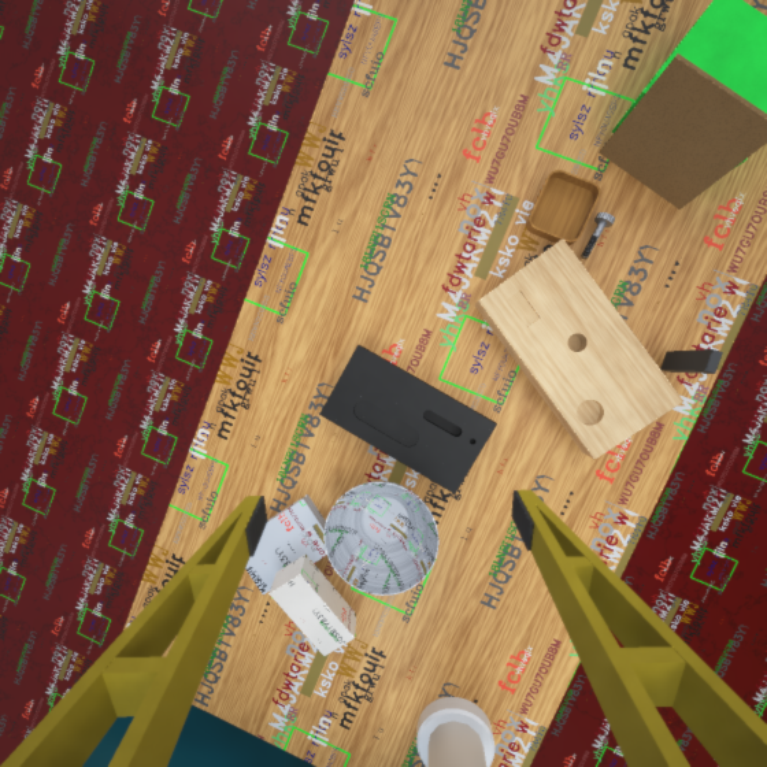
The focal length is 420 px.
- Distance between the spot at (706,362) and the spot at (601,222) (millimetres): 175 millimetres
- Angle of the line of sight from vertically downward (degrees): 7°
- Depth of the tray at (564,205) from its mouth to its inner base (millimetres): 14 millimetres
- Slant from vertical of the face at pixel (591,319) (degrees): 90°
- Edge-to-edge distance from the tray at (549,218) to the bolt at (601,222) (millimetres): 7 millimetres
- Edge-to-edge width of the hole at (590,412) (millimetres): 27 millimetres
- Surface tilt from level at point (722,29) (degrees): 0°
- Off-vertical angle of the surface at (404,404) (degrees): 90°
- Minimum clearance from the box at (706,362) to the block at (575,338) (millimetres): 14 millimetres
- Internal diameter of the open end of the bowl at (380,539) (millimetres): 119 millimetres
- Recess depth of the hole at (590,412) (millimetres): 10 millimetres
